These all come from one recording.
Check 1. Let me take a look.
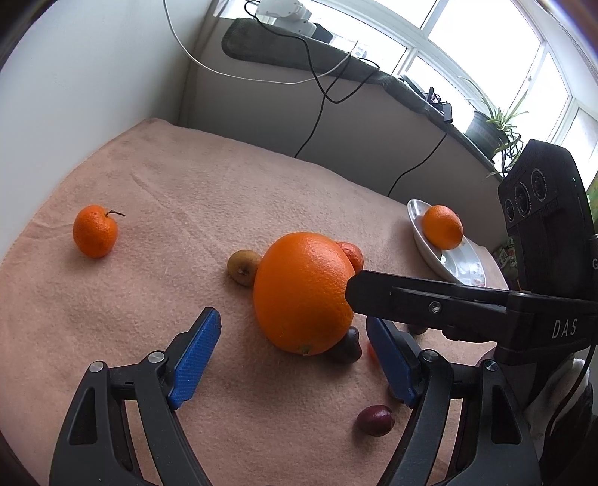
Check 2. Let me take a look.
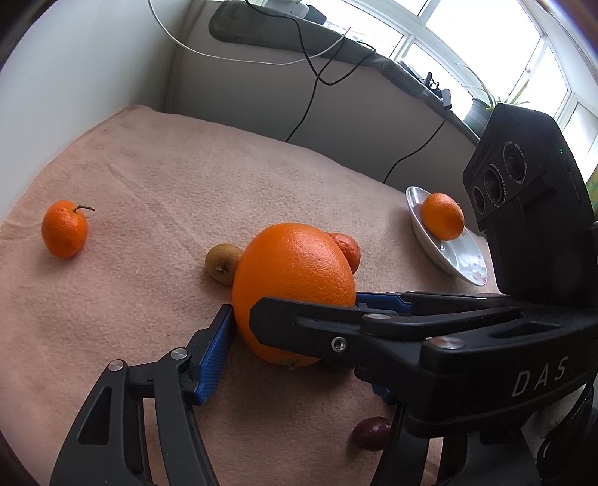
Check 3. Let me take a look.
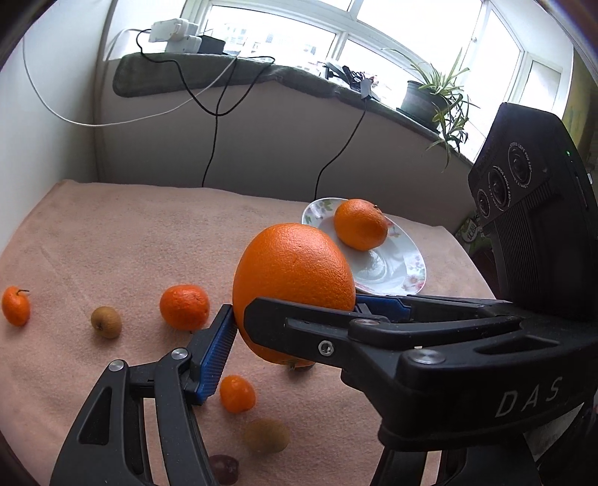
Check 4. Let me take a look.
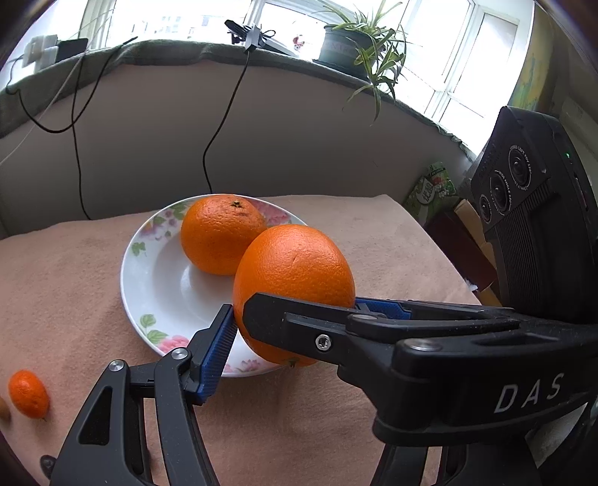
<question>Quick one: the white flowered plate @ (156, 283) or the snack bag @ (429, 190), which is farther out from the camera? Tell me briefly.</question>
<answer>The snack bag is further.</answer>
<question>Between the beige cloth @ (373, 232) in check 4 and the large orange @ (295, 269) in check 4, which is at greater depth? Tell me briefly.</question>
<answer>The beige cloth is further away.</answer>
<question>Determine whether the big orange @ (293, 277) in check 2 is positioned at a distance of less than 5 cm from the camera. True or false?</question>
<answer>False</answer>
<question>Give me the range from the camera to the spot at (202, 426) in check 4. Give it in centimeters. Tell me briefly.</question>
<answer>11.0 cm, roughly.</answer>
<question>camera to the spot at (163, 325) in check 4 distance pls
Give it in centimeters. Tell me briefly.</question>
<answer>I'd estimate 13.3 cm.</answer>
